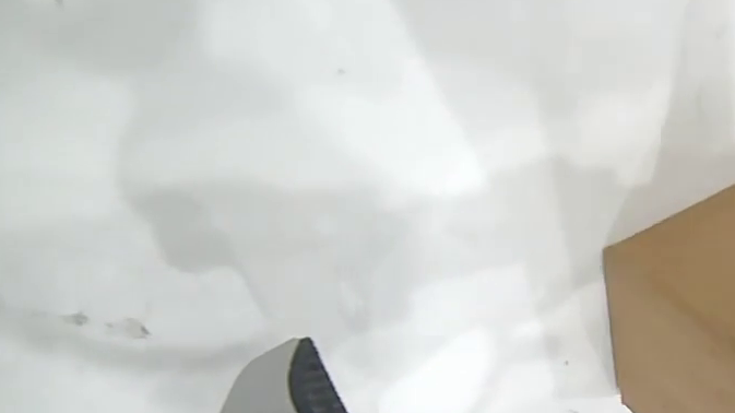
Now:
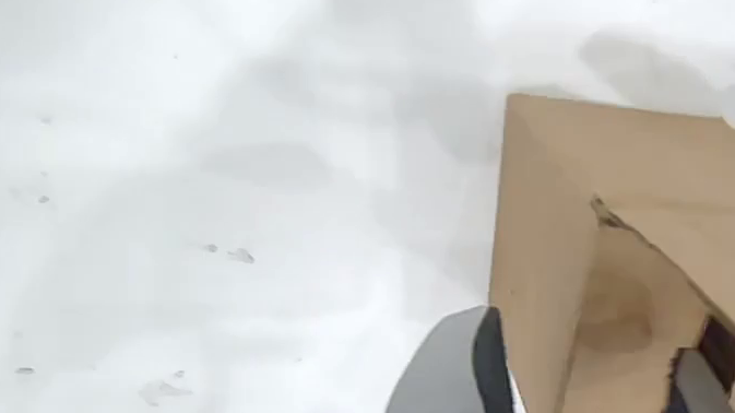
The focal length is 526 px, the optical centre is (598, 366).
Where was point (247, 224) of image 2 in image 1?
[145, 284]
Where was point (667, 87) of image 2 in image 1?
[705, 132]
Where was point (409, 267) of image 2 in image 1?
[381, 334]
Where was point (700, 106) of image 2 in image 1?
[727, 155]
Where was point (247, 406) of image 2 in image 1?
out of view
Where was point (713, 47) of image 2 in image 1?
out of view
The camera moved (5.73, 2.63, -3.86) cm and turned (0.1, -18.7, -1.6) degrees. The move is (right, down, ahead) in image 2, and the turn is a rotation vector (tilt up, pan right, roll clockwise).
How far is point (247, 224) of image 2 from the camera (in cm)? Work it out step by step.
Same point in image 1: (145, 284)
Lens distortion: too large to triangulate
Estimated depth ≈ 15.7 cm
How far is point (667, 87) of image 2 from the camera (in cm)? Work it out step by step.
Same point in image 1: (705, 132)
Lens distortion: small
With the camera's turn undone = (705, 132) rotated by (-0.1, 18.7, 1.6) degrees = (912, 107)
Parallax in x = 912 − 667 = 245 px
Pixels from centre = 912 − 598 = 314 px
Depth = (focal length × move right − pixels from centre × move ahead) ÷ parallax = (526 × 5.73 − 314 × (-3.86)) ÷ 245 = (3013.98 − (-1212.04)) ÷ 245 = 4226.02 ÷ 245 = 17.2 cm
